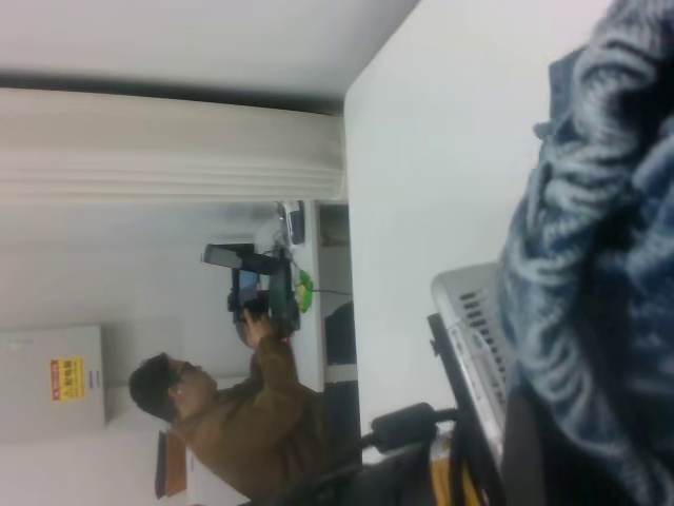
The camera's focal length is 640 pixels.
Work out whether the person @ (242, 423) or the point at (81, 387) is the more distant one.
the point at (81, 387)
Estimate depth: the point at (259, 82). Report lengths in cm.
96.6 centimeters
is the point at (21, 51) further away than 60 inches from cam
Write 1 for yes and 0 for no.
0
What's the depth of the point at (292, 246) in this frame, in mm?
2001 millimeters
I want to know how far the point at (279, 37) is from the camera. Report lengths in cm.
80.8 centimeters
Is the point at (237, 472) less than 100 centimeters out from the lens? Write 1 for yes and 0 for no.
0
